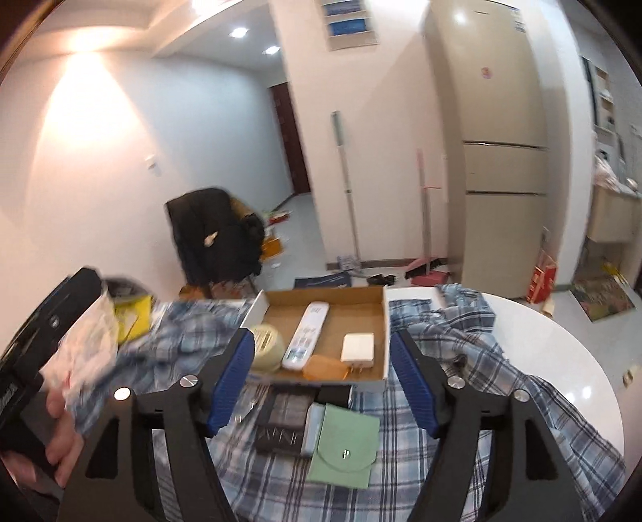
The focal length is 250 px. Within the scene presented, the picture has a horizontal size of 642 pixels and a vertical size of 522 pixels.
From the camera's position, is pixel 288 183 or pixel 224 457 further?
pixel 288 183

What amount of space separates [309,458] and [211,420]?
0.784ft

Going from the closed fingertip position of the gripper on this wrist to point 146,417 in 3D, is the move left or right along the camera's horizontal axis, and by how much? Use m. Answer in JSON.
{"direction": "left", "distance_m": 0.060}

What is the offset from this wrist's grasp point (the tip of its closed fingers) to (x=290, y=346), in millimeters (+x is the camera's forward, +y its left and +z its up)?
(246, 47, -87)

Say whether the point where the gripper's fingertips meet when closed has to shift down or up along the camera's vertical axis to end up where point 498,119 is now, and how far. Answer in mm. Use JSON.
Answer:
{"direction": "up", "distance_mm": 722}

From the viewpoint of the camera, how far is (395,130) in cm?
133.9

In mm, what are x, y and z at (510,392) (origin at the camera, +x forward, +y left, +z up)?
(200, -226, -147)

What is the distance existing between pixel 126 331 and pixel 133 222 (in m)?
1.49

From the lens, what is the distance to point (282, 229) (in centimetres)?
304.8

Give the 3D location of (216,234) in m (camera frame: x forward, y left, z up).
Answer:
(1.454, 0.656, 0.211)

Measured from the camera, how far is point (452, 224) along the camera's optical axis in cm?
139.8

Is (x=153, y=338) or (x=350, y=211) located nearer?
(x=153, y=338)

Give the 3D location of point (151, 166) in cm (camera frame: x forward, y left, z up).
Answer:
(159.7, 141.9, 86.1)

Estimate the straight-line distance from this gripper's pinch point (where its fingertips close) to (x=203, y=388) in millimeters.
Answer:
72

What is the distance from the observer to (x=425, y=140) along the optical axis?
51.81 inches

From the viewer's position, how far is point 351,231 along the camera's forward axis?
178.3 cm

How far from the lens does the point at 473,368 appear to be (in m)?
0.25

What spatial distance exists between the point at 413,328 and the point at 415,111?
145.9 cm

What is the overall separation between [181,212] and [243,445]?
1.49 metres

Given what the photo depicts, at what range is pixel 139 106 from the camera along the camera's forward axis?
4.300ft

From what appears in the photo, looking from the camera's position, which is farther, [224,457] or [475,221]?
[475,221]

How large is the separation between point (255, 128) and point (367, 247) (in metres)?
2.75

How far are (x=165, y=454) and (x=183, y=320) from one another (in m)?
0.30

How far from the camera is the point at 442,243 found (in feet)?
5.32

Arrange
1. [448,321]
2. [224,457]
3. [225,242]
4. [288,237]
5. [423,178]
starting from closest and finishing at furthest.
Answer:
[224,457]
[448,321]
[423,178]
[225,242]
[288,237]

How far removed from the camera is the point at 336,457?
206mm

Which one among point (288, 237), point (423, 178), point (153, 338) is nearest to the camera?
point (153, 338)
